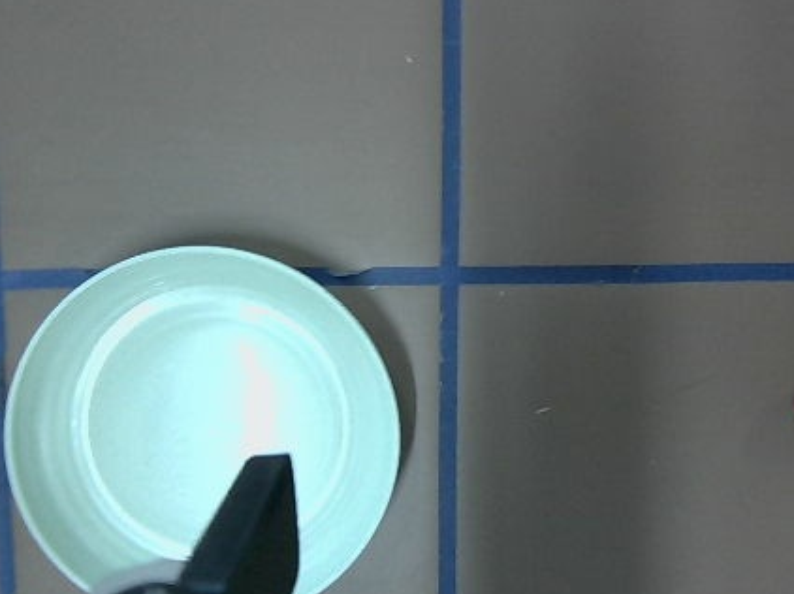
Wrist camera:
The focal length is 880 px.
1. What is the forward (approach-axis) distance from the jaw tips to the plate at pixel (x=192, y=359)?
Roughly 29.0 centimetres.
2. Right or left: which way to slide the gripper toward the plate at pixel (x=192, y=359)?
Left.
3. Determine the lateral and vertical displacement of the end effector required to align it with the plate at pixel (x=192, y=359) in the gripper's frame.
Left: 17.7 centimetres, down: 7.6 centimetres.
